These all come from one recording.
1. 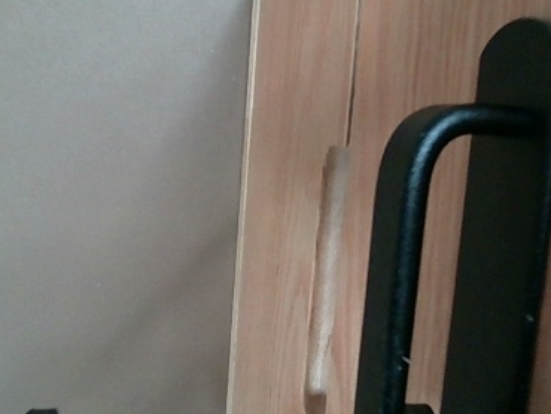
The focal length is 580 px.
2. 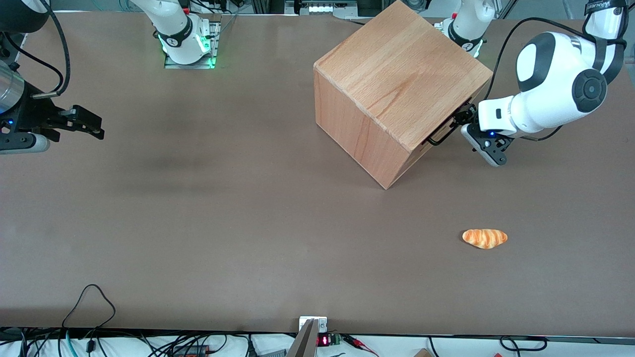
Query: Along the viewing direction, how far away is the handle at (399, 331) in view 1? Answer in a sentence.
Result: The handle at (399, 331) in view 1 appears at a camera distance of 12.4cm.
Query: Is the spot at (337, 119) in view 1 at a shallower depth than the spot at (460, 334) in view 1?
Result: no
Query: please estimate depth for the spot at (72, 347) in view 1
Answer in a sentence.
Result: Seen from the camera, the spot at (72, 347) in view 1 lies at a depth of 34.5cm.
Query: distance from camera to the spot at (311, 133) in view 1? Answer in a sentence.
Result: The z-distance from the camera to the spot at (311, 133) in view 1 is 25.4cm.
